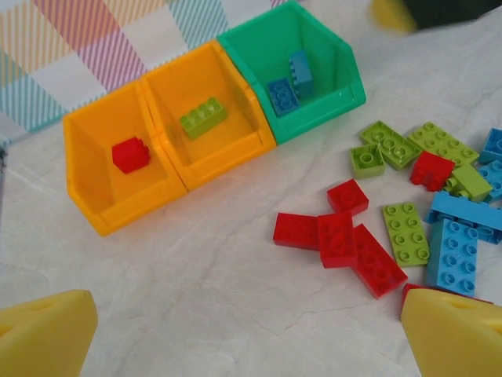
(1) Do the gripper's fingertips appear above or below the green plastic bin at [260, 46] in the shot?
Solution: In the shot, the gripper's fingertips are below the green plastic bin at [260, 46].
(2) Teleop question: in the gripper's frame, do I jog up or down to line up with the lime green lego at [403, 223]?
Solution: You'd move down.
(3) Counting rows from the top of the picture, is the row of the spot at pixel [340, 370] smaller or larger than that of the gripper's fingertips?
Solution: The row number is larger for the spot at pixel [340, 370].
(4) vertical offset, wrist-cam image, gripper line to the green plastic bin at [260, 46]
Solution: 6.3 centimetres up.
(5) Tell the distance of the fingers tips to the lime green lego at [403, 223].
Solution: The gap is 26.5 centimetres.
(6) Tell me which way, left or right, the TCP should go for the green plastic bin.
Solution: right
